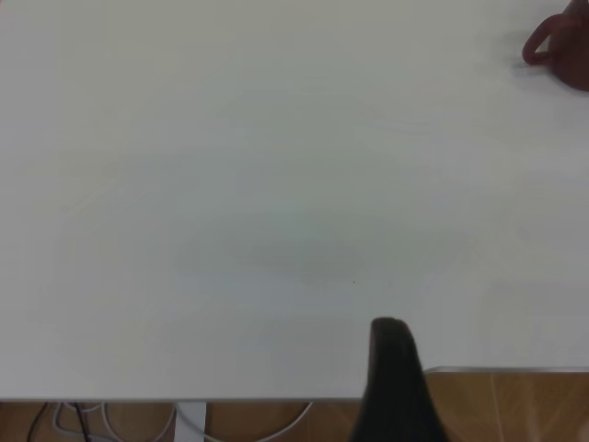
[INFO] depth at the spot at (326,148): 54.6 cm
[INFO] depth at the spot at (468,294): 48.4 cm
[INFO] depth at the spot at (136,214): 51.4 cm
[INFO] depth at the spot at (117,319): 47.4 cm
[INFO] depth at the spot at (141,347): 46.3 cm
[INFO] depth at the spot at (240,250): 50.0 cm
